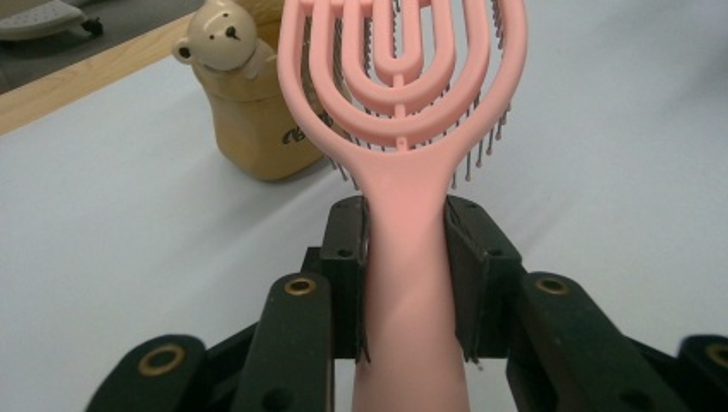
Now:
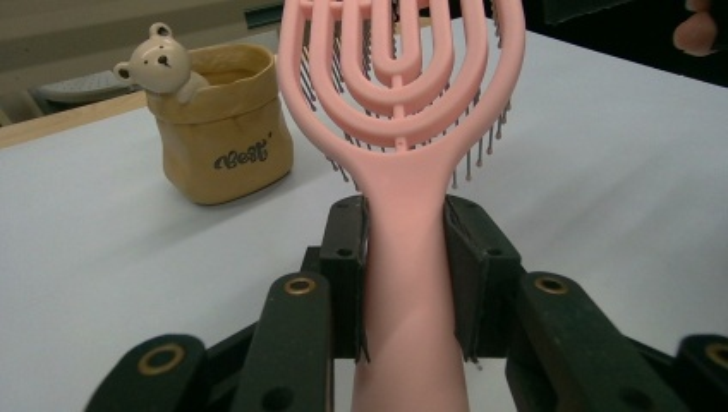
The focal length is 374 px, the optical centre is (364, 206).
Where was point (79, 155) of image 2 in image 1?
[104, 129]
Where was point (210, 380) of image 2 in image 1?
on the gripper
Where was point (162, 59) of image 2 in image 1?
[230, 31]
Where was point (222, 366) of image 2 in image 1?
on the gripper
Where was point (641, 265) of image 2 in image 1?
out of view
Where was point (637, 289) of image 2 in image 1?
out of view
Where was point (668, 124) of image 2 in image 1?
out of view
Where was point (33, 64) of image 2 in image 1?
out of view
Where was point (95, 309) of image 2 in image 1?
[194, 308]
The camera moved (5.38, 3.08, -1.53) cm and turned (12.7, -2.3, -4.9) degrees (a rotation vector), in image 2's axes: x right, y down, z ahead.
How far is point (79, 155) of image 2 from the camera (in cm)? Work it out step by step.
Match in image 1: (104, 129)
Lens distortion: small
With the camera's turn undone = (104, 129) rotated by (-12.7, 2.3, 4.9) degrees = (136, 194)
Parallax in x = 136 - 79 = 57 px
Pixels from centre = 136 - 364 = -228 px
Depth = (focal length * move right - pixels from centre * move ahead) / parallax = (374 * 5.38 - (-228) * (-1.53)) / 57 = (2012.12 - 348.84) / 57 = 1663.28 / 57 = 29.2 cm
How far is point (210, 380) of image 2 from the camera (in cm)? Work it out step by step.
Match in image 1: it moves with the camera, so can't triangulate
Estimated depth ~ 6.1 cm
